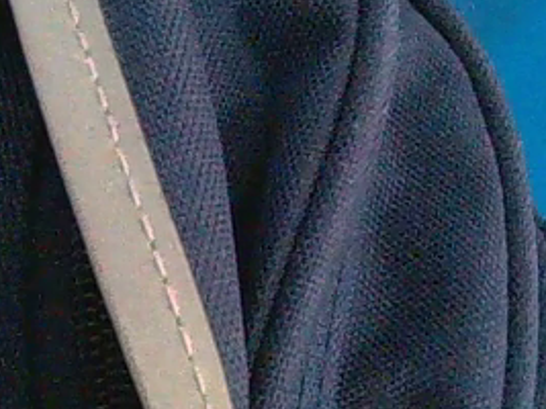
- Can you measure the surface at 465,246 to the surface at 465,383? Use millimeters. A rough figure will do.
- approximately 19 mm
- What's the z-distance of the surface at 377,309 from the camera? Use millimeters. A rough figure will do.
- approximately 113 mm
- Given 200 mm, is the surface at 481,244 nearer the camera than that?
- yes
